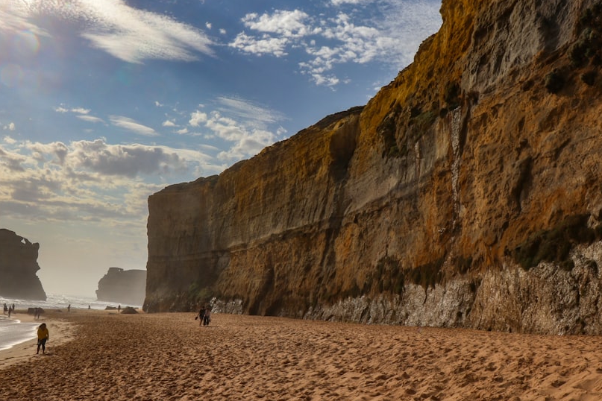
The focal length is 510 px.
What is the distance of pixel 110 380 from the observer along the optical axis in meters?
12.7

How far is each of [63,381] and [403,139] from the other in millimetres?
22971

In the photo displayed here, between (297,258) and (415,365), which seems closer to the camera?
(415,365)

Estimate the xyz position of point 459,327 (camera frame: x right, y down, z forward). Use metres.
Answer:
(6.31, 5.08, 20.07)

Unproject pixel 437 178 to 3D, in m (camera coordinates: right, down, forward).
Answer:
(6.95, -1.11, 25.97)

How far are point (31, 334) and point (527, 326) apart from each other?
1155 inches

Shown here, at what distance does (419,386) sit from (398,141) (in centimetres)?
2426

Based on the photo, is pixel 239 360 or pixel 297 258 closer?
pixel 239 360

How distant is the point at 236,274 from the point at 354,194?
19.9 meters

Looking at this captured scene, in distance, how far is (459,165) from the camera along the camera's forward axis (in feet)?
78.7

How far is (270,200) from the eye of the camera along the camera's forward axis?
1896 inches

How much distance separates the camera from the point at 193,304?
56.5 m

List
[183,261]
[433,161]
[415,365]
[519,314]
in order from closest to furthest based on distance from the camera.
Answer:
[415,365]
[519,314]
[433,161]
[183,261]

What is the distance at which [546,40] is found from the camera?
19481 millimetres

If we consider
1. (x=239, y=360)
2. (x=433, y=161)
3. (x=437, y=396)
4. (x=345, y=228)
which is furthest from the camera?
(x=345, y=228)

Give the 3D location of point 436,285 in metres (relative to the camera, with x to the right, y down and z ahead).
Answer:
(6.27, 3.92, 23.36)

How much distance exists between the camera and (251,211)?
51.8 m

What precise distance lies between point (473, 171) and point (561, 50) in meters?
5.89

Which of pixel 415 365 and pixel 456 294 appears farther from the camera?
pixel 456 294

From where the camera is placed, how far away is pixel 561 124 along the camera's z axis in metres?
17.7

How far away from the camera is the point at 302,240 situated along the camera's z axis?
1636 inches

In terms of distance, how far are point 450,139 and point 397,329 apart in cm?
999
